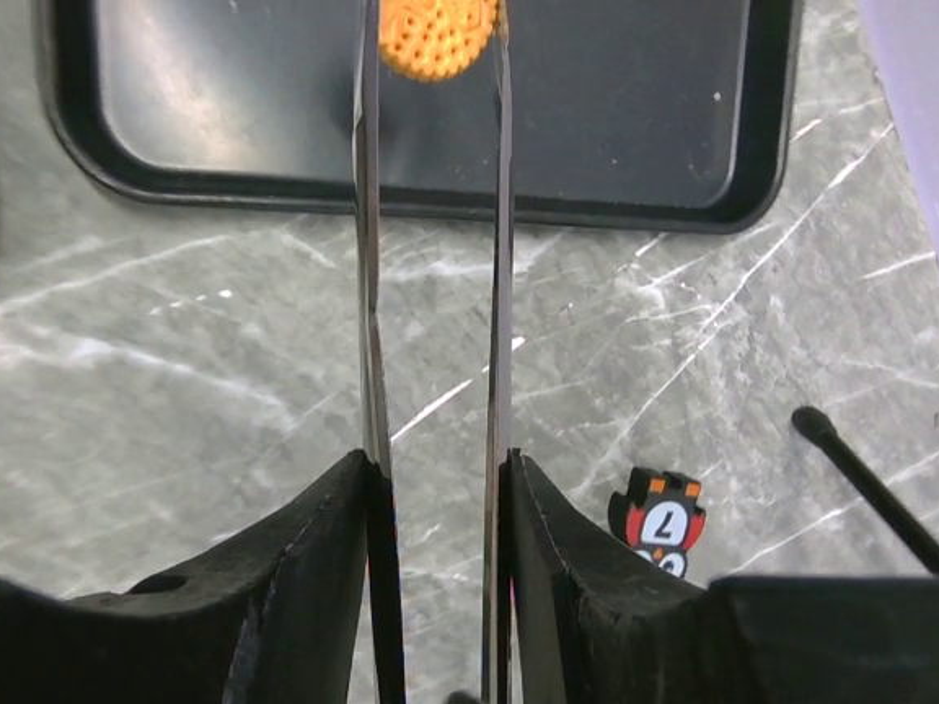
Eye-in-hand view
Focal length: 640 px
If a hook dragged the black tray at x=183, y=101 horizontally until it lined up with the picture's centre, would it move left or right?

right

Which way should the black tray at x=183, y=101 be pushed to move it toward the middle of the photo, left or right?

right

